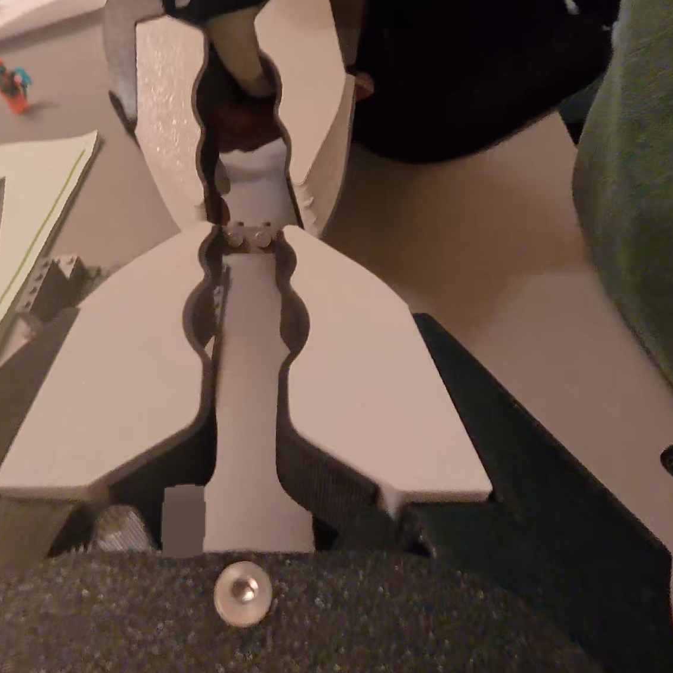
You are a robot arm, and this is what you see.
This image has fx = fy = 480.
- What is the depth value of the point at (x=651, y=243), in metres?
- Approximately 0.196 m.
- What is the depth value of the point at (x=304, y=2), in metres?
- Approximately 0.146 m.
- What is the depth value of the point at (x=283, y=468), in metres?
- Approximately 0.079 m.
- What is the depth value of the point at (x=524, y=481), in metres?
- Approximately 0.074 m.
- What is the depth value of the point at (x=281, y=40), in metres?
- Approximately 0.146 m.
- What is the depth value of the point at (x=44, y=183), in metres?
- Approximately 0.289 m.
